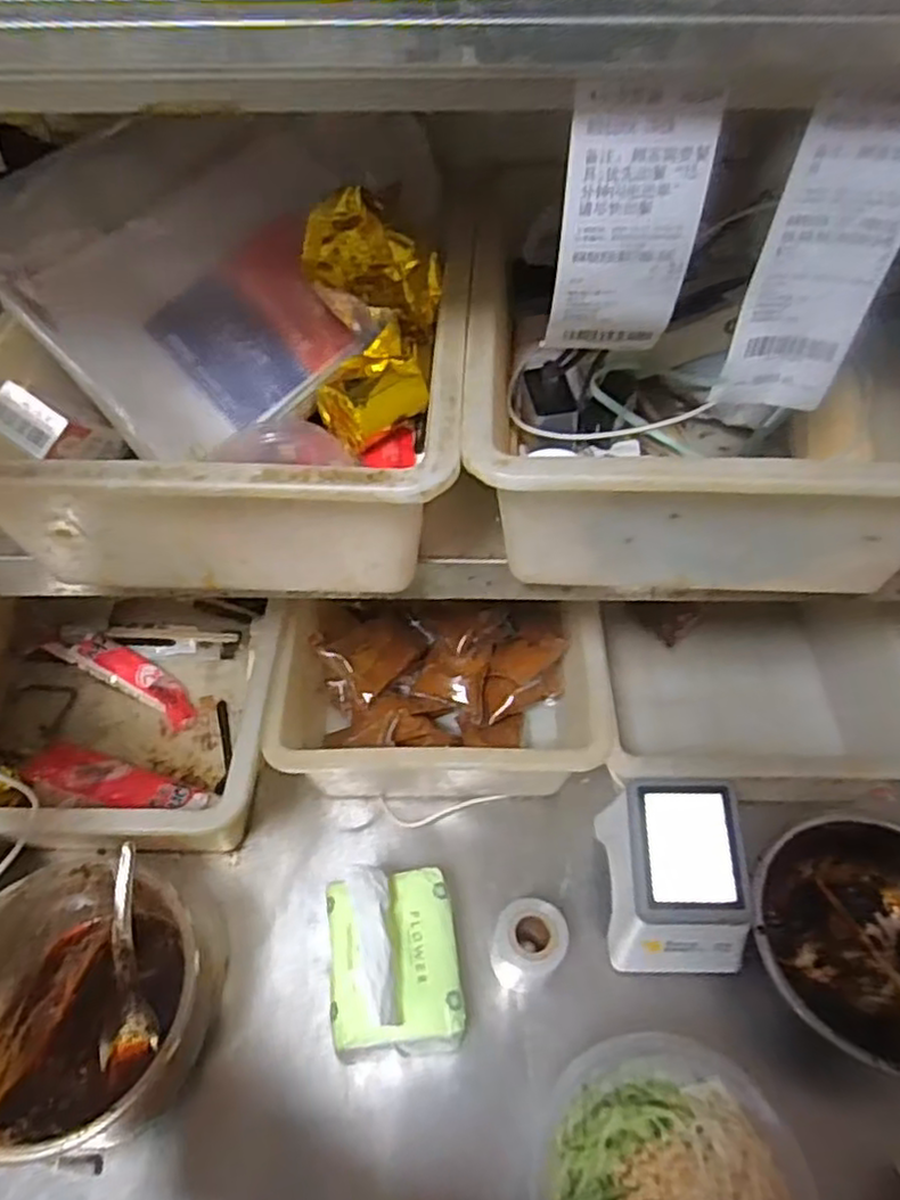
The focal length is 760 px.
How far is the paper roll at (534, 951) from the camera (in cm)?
57.7
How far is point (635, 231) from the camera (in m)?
0.31
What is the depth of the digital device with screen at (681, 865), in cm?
59.5
